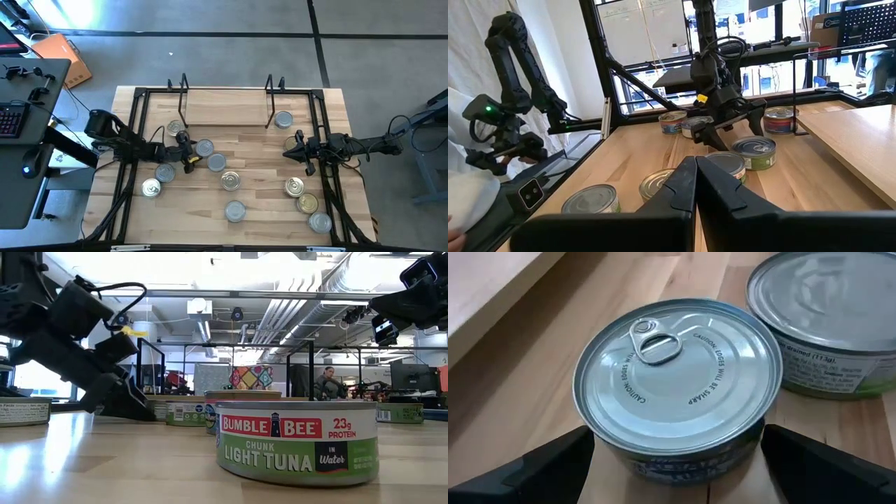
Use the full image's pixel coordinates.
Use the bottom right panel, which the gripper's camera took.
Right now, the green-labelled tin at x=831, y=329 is 8 cm from the gripper tips.
